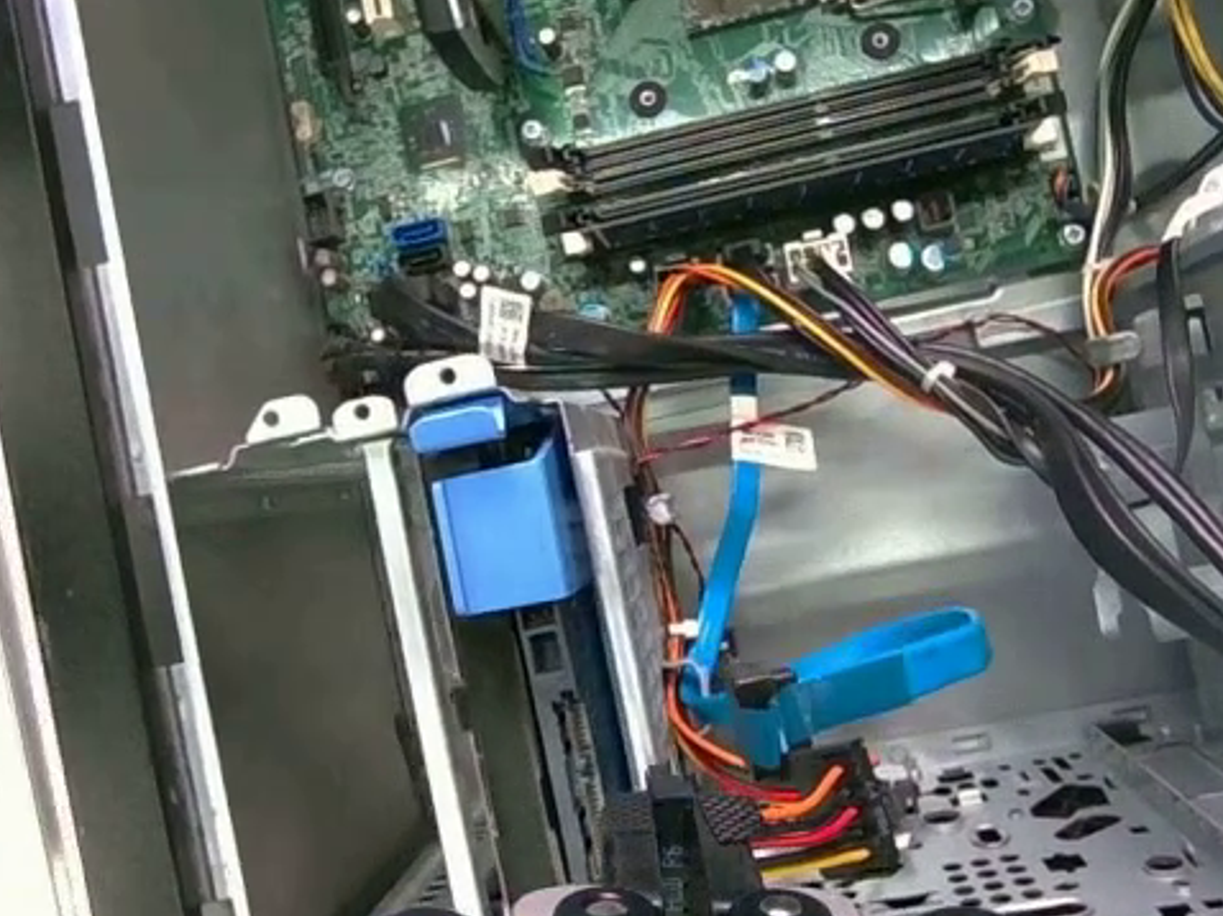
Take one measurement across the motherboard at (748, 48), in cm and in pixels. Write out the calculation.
Real span ≈ 25.2 cm
Edge pixels: (286, 87), (1053, 23)
Span in pixels = √((1053 - 286)² + (87 - 23)²) = 770 px
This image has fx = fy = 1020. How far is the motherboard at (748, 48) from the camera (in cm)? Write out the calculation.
Distance = focal length · real span / span in pixels = 1020 · 25.2 / 770 = 33.4 cm
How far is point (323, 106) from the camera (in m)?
0.34
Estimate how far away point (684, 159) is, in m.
0.32
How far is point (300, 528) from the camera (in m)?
0.30
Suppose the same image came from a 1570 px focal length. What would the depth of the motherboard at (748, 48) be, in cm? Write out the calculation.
Distance = focal length · real span / span in pixels = 1570 · 25.2 / 770 = 51.4 cm
